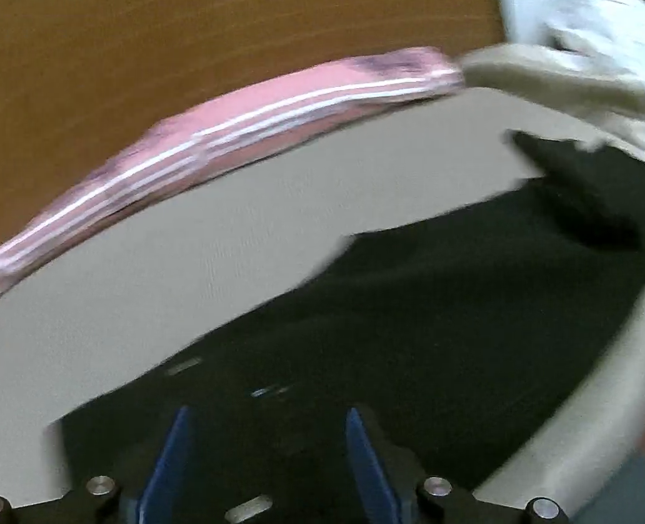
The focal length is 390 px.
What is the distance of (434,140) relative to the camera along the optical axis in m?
0.56

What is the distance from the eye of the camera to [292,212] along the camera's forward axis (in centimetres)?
45.0

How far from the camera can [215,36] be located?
63.6 centimetres

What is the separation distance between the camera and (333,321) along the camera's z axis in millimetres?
288

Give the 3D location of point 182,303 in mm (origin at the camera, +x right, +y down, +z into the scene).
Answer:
(-134, 39, 354)

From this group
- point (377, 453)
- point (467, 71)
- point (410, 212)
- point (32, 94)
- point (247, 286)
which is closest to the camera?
point (377, 453)

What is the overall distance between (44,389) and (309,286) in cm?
27.9

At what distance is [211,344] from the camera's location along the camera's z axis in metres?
0.29

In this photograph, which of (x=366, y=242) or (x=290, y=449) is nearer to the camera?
(x=290, y=449)

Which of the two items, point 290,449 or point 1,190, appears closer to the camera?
point 290,449

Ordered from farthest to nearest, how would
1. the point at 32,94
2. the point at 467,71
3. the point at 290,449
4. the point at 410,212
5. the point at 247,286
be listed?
1. the point at 467,71
2. the point at 32,94
3. the point at 410,212
4. the point at 247,286
5. the point at 290,449

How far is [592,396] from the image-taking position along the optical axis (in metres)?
0.20

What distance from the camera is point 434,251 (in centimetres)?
34.1

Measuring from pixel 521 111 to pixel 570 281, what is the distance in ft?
1.67

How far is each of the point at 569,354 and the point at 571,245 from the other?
139mm

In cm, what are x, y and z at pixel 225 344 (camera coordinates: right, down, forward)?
(-7.3, 6.3, 28.4)

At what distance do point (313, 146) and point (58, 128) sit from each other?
1.561ft

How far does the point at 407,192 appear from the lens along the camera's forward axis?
1.457ft

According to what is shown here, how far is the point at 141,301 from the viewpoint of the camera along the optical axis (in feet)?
1.21

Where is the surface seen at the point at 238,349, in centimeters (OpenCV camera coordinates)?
(-6.2, 6.4, 27.6)

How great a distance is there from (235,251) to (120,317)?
0.14 m

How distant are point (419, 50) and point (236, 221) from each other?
58.9 cm

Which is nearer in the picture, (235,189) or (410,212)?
(410,212)
